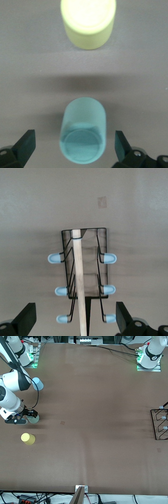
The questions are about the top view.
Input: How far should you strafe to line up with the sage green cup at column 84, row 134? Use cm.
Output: 0.9 to the right
